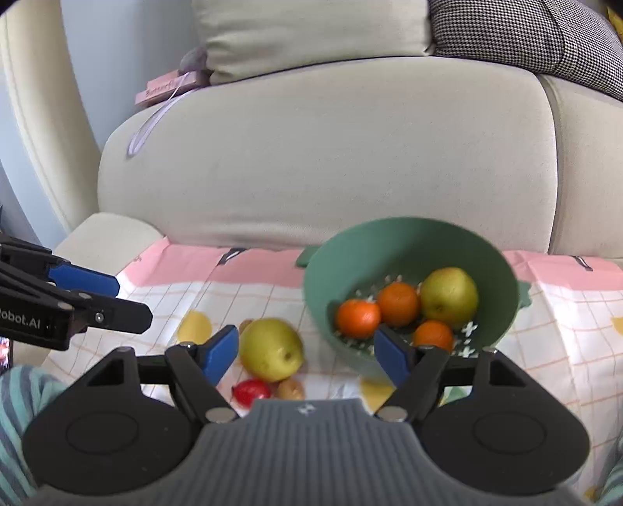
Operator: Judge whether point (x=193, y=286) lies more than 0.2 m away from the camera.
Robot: yep
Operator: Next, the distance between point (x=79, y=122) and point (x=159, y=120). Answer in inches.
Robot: Roughly 59.9 in.
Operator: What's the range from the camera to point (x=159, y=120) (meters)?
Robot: That's 0.483 m.
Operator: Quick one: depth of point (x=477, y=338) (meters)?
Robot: Point (x=477, y=338) sits about 0.245 m away.
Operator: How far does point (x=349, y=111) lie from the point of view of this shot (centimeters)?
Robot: Its depth is about 38.4 cm.
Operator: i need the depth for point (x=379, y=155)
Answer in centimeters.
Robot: Approximately 39.0 cm.
